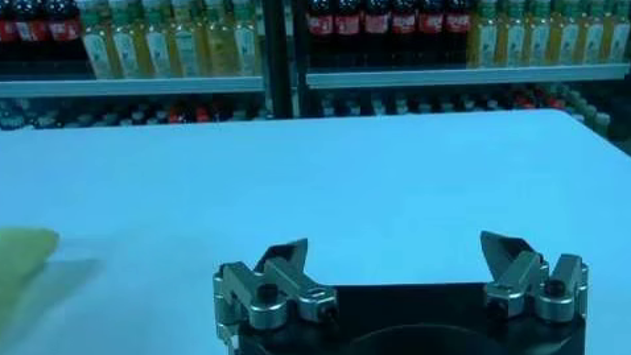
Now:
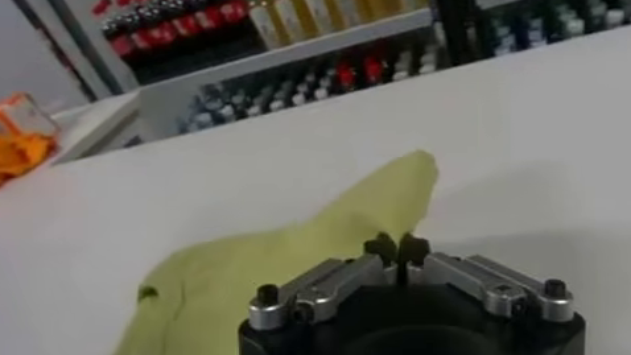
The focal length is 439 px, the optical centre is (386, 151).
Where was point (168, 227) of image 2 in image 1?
out of view
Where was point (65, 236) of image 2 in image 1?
out of view
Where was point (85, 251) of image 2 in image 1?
out of view
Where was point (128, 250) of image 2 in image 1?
out of view
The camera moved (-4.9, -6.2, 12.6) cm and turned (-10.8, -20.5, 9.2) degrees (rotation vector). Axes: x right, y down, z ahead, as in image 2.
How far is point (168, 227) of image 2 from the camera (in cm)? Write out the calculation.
Match in image 1: out of view, so can't triangulate
Depth ≈ 45.2 cm
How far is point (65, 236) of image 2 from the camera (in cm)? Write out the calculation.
Match in image 1: out of view, so can't triangulate
Depth ≈ 50.7 cm
